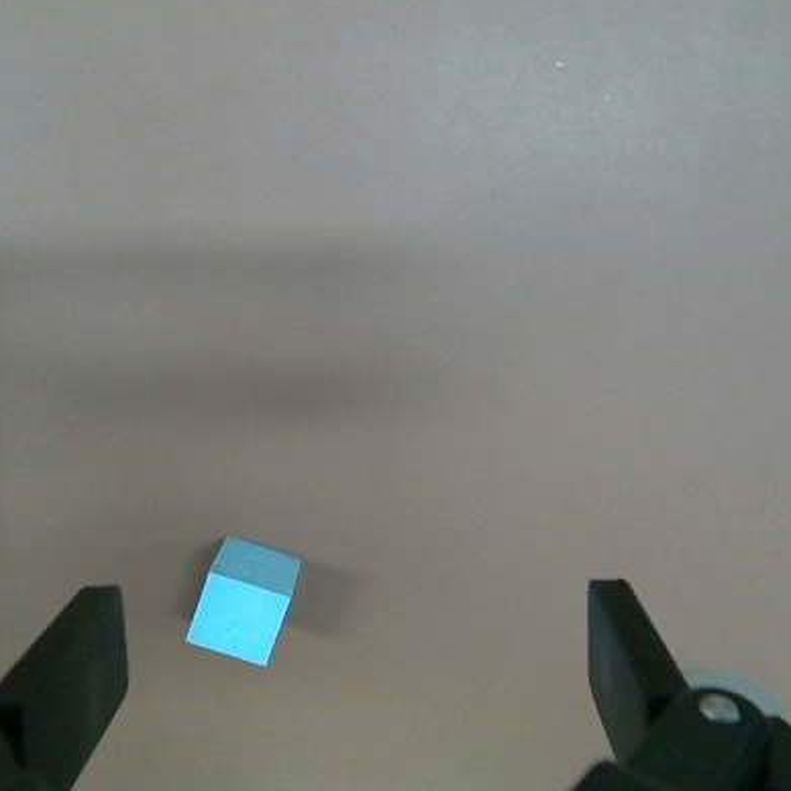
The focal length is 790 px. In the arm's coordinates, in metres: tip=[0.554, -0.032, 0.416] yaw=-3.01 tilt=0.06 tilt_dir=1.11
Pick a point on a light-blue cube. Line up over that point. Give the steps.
Light-blue cube: pixel (249, 588)
Spot straight below the gripper: (409, 290)
Offset right in the image ≈ -0.115 m
Offset up in the image ≈ -0.205 m
Image right, in the arm's axes = (cos(yaw), sin(yaw)) = (cos(-3.01), sin(-3.01)) = (-0.991, -0.131)
Image up, in the arm's axes = (-sin(yaw), cos(yaw)) = (0.131, -0.991)
Move = offset right * image right + offset up * image up = -0.115 * (-0.991, -0.131) + (-0.205) * (0.131, -0.991) = (0.087, 0.218) m
New position = tip + move = (0.554, -0.032) + (0.087, 0.218) = (0.641, 0.186) m
Distance to move = sqrt(0.087^2 + 0.218^2) = 0.235 m
Lined up before moving (within 0.02 m)? 0.235 >= 0.02, so no
